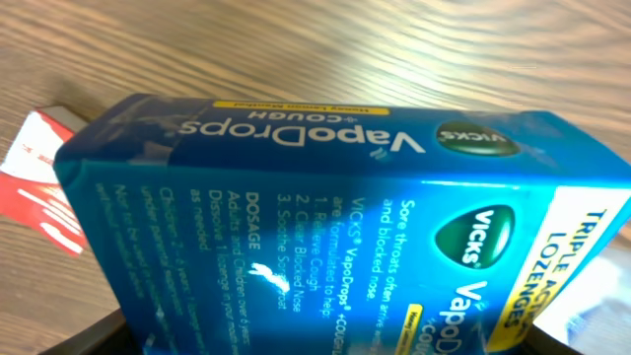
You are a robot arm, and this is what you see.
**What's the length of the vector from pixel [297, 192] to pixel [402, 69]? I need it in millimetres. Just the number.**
213

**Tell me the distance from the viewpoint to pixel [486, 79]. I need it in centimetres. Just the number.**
23.2

